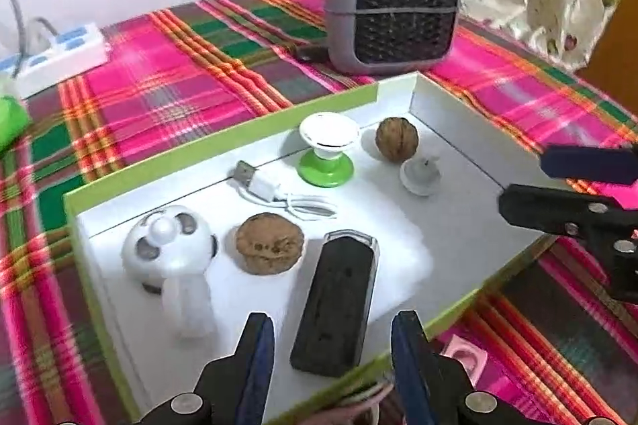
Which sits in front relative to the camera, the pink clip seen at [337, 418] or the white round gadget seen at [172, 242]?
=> the pink clip
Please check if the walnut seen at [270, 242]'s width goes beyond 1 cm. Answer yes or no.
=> yes
